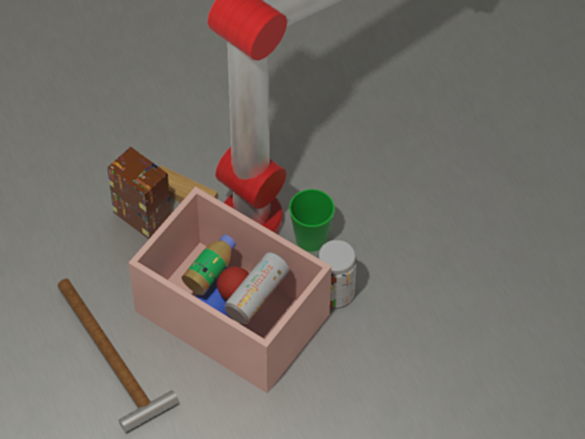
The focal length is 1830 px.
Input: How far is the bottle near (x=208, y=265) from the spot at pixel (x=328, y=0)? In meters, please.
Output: The distance of the bottle near (x=208, y=265) from the spot at pixel (x=328, y=0) is about 0.53 metres.
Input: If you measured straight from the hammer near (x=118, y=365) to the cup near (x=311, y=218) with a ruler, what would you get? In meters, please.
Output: The estimated distance from the cup near (x=311, y=218) to the hammer near (x=118, y=365) is 0.47 metres.
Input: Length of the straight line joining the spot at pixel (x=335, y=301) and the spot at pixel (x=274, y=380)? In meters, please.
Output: The Euclidean distance from the spot at pixel (x=335, y=301) to the spot at pixel (x=274, y=380) measures 0.19 metres.
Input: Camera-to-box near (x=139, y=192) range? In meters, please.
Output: The z-distance from the camera to the box near (x=139, y=192) is 3.37 metres.
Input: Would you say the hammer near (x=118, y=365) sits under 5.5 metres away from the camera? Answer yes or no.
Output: Yes
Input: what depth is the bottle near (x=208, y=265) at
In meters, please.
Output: The bottle near (x=208, y=265) lies at roughly 3.28 metres from the camera.
